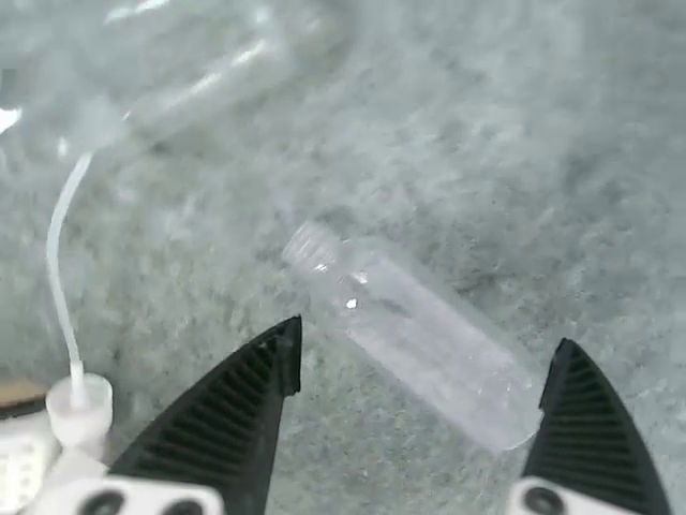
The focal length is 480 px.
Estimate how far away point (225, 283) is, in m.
0.194
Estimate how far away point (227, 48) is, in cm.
17.0
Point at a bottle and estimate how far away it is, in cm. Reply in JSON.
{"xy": [420, 333], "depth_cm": 20.9}
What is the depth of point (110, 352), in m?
0.198
